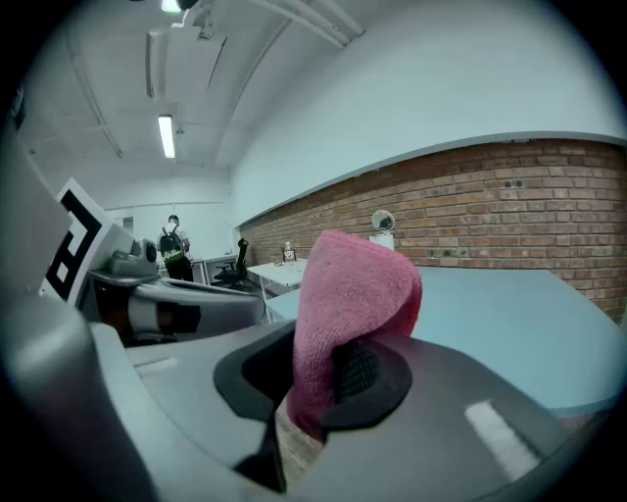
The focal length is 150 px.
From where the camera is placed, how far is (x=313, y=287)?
91mm

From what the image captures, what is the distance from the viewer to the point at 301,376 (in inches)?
2.89

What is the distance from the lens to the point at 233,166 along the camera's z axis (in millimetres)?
3250

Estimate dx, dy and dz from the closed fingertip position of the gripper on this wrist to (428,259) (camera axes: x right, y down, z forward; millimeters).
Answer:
(680, 21, 659)

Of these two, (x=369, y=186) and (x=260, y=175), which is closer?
(x=369, y=186)

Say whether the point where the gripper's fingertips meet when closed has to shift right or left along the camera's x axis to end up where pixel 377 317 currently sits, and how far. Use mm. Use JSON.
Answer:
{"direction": "right", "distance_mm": 39}

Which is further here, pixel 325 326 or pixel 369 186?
pixel 369 186

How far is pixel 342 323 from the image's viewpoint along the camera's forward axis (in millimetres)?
71

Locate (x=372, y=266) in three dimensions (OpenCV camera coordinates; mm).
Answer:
(32, 11, 80)

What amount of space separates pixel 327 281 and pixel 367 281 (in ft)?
0.077

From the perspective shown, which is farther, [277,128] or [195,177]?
[195,177]

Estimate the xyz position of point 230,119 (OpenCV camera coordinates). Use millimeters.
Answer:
(-1481, -2206, 1858)

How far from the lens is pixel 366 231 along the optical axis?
1066 mm

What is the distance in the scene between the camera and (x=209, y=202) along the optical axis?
10.461 ft

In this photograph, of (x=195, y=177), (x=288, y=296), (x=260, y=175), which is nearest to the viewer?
(x=288, y=296)

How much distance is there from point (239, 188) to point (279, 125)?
1.856 metres

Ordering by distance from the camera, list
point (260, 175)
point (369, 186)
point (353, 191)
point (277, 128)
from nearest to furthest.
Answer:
point (369, 186), point (353, 191), point (277, 128), point (260, 175)

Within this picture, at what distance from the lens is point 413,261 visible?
2.738ft

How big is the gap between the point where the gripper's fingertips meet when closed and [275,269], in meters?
1.202

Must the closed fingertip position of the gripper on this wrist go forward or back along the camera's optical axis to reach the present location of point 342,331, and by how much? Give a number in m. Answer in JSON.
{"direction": "back", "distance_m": 0.038}

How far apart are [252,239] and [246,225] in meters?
0.467

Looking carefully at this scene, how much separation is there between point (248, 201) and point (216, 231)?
153.8 cm

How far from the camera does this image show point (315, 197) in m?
1.423

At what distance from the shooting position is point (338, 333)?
0.068 metres

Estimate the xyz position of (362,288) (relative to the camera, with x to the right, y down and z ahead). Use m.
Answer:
(0.025, 0.022, 0.076)

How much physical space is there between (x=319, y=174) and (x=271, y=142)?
1.161m

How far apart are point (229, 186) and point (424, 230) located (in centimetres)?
434.8
